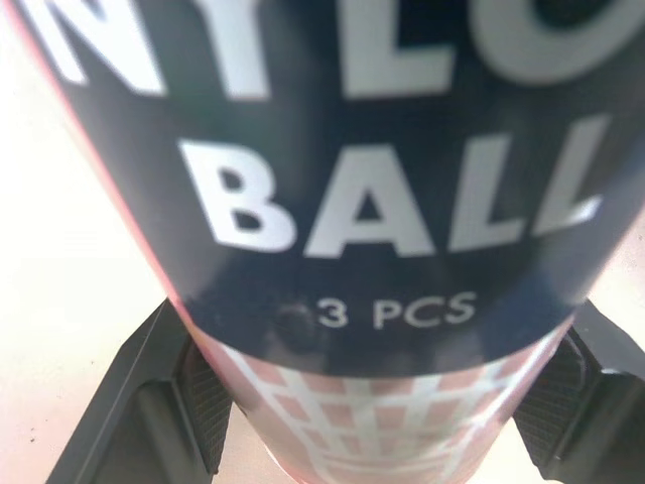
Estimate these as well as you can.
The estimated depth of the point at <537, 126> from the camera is 39 millimetres.
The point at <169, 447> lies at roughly 61 millimetres from the camera.
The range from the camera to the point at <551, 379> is 62 millimetres.
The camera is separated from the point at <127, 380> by 58 millimetres.
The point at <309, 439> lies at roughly 62 millimetres from the camera.
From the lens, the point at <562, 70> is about 36 millimetres away.
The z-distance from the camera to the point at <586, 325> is 61 millimetres.
